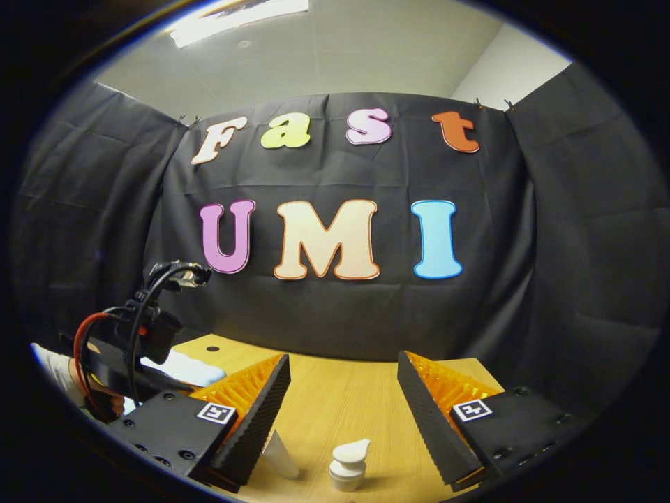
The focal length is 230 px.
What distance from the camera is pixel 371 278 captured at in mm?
737

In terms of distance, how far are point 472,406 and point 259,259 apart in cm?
81.9

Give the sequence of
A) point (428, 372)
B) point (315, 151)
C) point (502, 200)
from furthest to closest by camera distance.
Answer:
point (315, 151) → point (502, 200) → point (428, 372)

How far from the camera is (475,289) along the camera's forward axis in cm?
64.4

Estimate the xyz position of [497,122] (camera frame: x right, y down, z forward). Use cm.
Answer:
(75.3, -70.6, 66.7)

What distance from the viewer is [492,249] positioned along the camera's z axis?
0.637 m

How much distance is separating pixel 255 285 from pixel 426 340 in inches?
26.51

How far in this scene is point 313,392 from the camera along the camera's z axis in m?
0.529

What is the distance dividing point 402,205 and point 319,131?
1.725 ft

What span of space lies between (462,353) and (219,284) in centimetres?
102.0

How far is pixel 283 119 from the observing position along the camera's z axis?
0.895m

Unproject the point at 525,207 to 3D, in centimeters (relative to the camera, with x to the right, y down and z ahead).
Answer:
(73.0, -20.3, 61.2)

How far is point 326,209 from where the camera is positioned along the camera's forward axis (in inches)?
31.30

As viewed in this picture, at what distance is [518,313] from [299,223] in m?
0.918

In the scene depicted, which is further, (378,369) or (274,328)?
(274,328)

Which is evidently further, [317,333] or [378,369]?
[317,333]

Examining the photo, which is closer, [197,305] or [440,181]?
[440,181]

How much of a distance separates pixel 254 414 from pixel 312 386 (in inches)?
24.56

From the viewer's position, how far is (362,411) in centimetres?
43.0

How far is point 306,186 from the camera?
820 millimetres

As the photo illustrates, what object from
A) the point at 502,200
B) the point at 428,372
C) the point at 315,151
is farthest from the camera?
the point at 315,151

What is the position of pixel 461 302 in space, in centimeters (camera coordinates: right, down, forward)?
(43.1, 19.7, 65.3)

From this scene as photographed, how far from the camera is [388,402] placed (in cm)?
46.8
